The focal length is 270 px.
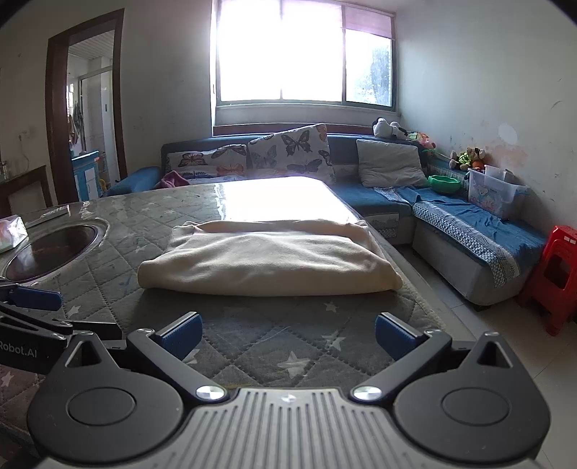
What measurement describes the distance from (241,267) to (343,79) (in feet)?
9.904

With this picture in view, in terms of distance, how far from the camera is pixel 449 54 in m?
1.601

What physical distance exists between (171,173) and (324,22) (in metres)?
2.361

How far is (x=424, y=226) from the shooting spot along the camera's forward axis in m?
1.526

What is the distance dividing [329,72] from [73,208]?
111.68 inches

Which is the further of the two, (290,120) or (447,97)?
(290,120)

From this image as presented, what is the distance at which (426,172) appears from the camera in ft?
6.898

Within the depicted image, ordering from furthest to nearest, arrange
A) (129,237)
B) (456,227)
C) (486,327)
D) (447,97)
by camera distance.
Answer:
(447,97) → (456,227) → (486,327) → (129,237)

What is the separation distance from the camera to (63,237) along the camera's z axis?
41.4 cm

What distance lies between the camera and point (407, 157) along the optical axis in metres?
2.006

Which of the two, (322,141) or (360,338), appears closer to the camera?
(360,338)

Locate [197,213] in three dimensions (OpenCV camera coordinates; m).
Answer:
(-0.174, -0.070, 0.493)

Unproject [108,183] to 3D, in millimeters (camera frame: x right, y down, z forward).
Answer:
(-2825, -1046, 3443)

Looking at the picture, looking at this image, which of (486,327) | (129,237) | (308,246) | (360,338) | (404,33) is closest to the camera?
(360,338)

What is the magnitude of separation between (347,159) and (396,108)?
1397 mm

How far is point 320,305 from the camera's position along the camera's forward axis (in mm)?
255

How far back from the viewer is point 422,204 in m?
1.541

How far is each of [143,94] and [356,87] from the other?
7.297 feet

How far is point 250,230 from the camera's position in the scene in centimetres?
36.6

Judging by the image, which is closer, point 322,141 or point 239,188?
point 239,188

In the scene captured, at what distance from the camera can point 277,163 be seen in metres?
1.880

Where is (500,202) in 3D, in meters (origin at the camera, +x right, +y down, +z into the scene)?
(1.377, -0.309, 1.324)

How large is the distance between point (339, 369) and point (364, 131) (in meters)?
2.662
